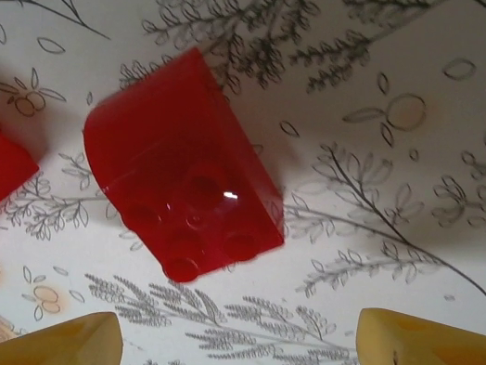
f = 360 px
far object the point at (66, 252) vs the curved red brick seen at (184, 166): The point at (66, 252).
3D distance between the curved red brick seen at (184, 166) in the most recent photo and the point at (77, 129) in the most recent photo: 38 mm.
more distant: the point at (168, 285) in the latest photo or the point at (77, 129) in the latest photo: The point at (168, 285) in the latest photo.
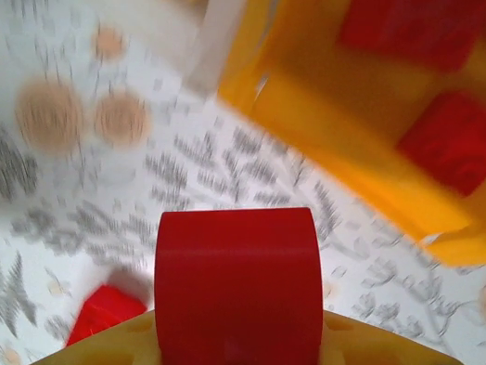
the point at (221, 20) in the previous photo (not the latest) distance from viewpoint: 81 mm.
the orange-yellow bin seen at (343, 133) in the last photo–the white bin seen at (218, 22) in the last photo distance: 57 mm.
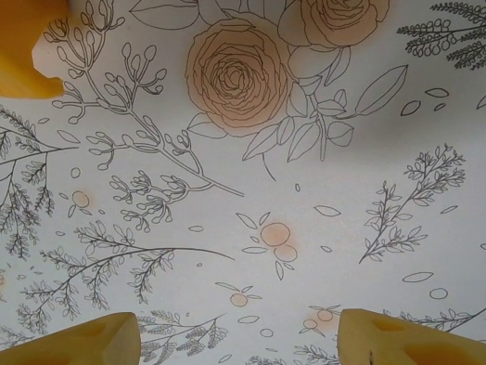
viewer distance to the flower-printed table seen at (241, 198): 150 mm.
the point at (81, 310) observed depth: 205 mm.
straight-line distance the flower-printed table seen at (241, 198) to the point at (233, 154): 19 mm.
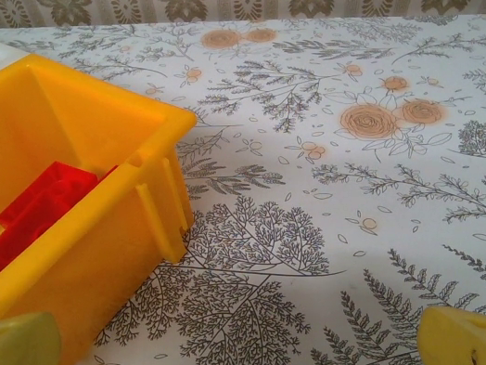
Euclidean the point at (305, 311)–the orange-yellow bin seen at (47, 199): 131 mm.
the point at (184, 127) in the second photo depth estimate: 184 mm.
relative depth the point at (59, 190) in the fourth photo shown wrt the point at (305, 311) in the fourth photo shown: 28 mm.
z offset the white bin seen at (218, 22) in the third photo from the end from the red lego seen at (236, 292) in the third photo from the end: 42 mm.
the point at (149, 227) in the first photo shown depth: 81 mm.
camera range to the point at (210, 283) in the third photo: 172 mm.
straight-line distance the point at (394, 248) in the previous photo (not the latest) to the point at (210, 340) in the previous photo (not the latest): 106 mm.
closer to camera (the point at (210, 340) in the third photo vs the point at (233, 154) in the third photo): The point at (233, 154) in the third photo.
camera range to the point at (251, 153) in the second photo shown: 182 mm.
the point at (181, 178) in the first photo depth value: 78 mm.
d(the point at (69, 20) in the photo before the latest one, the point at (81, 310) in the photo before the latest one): 155 mm.
